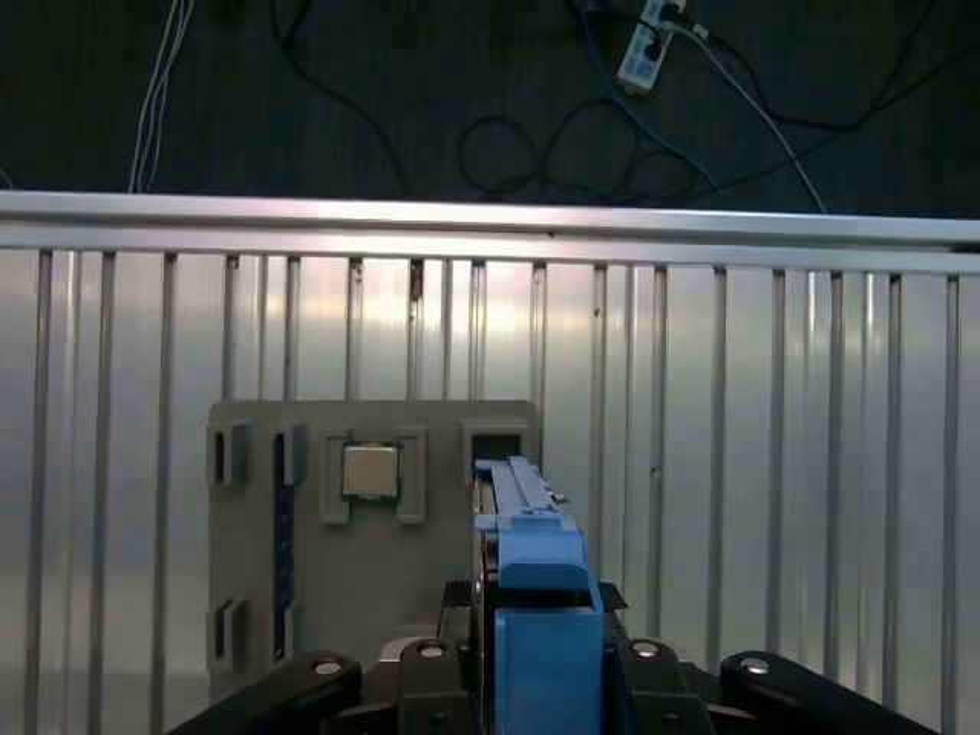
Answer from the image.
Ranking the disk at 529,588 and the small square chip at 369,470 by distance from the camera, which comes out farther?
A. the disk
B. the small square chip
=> B.
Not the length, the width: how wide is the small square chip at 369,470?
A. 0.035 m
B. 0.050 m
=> A.
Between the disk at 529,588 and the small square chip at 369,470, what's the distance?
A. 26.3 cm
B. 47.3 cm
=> A.
